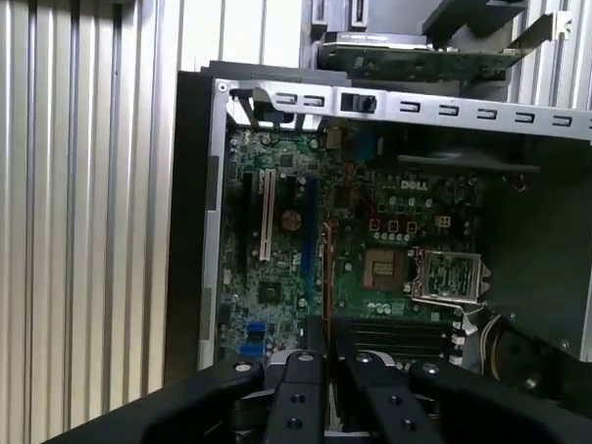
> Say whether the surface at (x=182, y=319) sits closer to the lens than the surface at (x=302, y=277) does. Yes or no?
yes
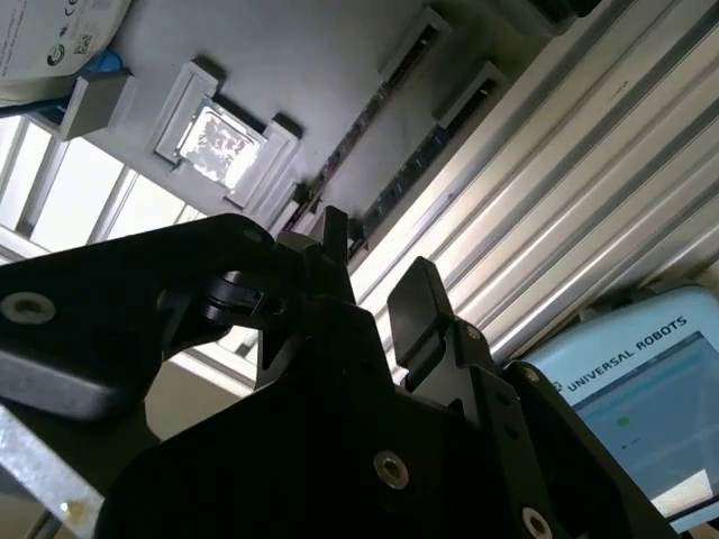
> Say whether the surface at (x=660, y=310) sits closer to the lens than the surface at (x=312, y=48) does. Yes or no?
no
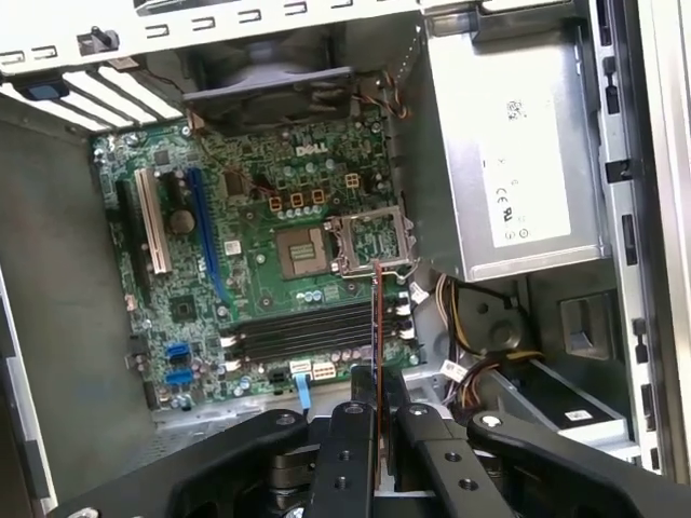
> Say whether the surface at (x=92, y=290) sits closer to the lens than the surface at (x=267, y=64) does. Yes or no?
no
